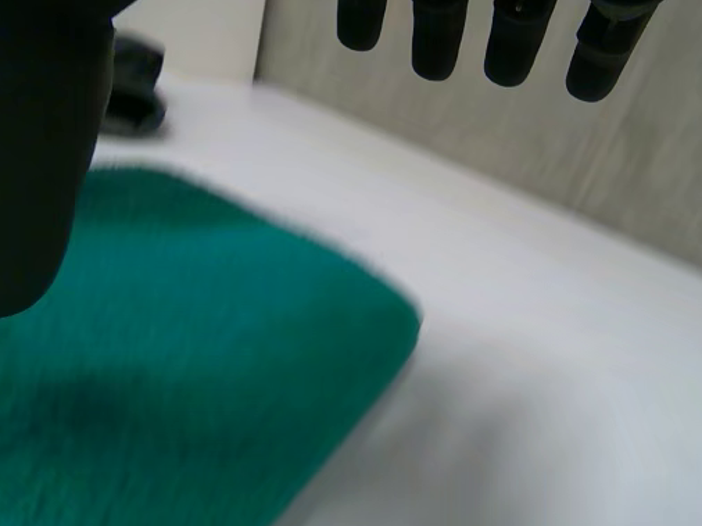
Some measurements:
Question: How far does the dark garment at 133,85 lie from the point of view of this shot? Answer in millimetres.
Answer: 462

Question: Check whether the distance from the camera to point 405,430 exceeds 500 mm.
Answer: no

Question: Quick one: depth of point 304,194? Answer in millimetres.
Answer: 451

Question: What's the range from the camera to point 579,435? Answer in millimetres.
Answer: 248

